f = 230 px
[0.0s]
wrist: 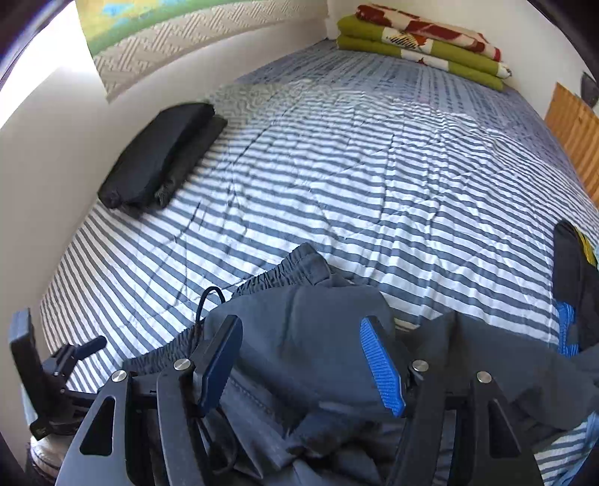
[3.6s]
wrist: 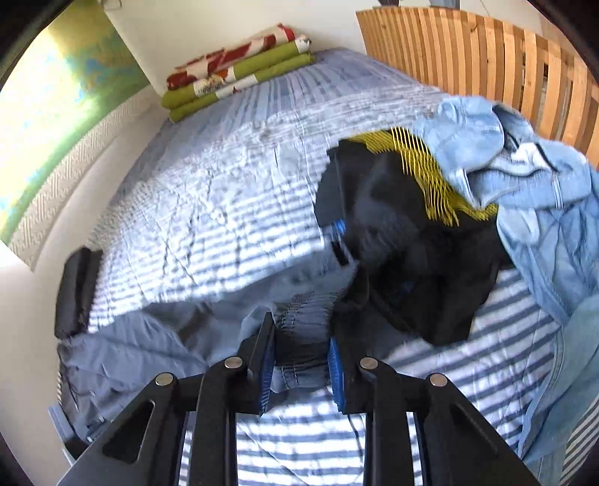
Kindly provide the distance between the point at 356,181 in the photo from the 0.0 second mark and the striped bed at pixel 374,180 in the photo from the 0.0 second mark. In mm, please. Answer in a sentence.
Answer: The 3D distance between the point at 356,181 in the photo from the 0.0 second mark and the striped bed at pixel 374,180 in the photo from the 0.0 second mark comes to 27mm.
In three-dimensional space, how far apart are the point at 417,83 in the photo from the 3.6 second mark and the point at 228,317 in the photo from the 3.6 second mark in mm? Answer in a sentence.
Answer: The point at 417,83 in the photo from the 3.6 second mark and the point at 228,317 in the photo from the 3.6 second mark are 752mm apart.
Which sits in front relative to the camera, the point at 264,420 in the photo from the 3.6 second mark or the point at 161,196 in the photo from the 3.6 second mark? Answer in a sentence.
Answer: Of the point at 161,196 in the photo from the 3.6 second mark and the point at 264,420 in the photo from the 3.6 second mark, the one nearer the lens is the point at 264,420 in the photo from the 3.6 second mark.
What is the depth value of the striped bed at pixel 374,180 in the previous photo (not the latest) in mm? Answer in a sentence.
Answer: The picture puts the striped bed at pixel 374,180 in the previous photo (not the latest) at a depth of 304mm.
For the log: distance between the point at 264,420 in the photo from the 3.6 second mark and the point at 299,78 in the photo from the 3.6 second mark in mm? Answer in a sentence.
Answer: The distance separating the point at 264,420 in the photo from the 3.6 second mark and the point at 299,78 in the photo from the 3.6 second mark is roughly 1055mm.
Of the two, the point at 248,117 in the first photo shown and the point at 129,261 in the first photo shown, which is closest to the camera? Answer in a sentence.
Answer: Between the point at 129,261 in the first photo shown and the point at 248,117 in the first photo shown, the nearer to the camera turns out to be the point at 129,261 in the first photo shown.
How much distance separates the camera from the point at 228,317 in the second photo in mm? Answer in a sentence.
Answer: The point at 228,317 in the second photo appears at a camera distance of 257mm.
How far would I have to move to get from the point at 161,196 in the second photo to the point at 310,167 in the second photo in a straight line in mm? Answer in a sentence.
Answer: Going straight from the point at 161,196 in the second photo to the point at 310,167 in the second photo covers 419mm.
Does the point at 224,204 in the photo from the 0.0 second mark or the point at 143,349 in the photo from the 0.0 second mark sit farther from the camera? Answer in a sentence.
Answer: Looking at the point at 224,204 in the photo from the 0.0 second mark and the point at 143,349 in the photo from the 0.0 second mark, the one further back is the point at 224,204 in the photo from the 0.0 second mark.
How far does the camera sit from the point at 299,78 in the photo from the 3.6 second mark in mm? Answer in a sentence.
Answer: The point at 299,78 in the photo from the 3.6 second mark is at a depth of 739mm.
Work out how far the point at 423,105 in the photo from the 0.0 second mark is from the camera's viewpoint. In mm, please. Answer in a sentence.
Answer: The camera sees the point at 423,105 in the photo from the 0.0 second mark at a depth of 418mm.
